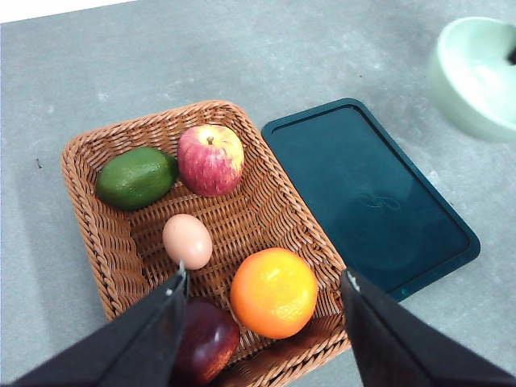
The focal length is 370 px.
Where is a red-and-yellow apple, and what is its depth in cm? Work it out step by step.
Pixel: (210, 151)
Edges: (210, 125), (210, 196)
Apparent span = 196 - 125 = 71 px
Actual span: about 7.5 cm
Distance = focal length * actual span / apparent span = 370 * 7.5 / 71 = 39.1 cm
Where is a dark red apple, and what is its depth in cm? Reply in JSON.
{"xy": [210, 340], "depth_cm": 28.1}
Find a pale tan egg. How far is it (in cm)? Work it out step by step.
Pixel: (187, 238)
Edges: (167, 221), (207, 261)
Apparent span = sqrt((207 - 167)^2 + (261 - 221)^2) = 57 px
Actual span: about 5.6 cm
Distance = focal length * actual span / apparent span = 370 * 5.6 / 57 = 36.4 cm
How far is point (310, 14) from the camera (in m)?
0.658
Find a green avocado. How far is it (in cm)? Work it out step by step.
Pixel: (140, 175)
Edges: (98, 195), (176, 161)
Apparent span = sqrt((176 - 98)^2 + (195 - 161)^2) = 85 px
Actual span: about 8.3 cm
Distance = focal length * actual span / apparent span = 370 * 8.3 / 85 = 36.1 cm
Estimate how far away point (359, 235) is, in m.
0.420
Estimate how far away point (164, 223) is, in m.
0.392
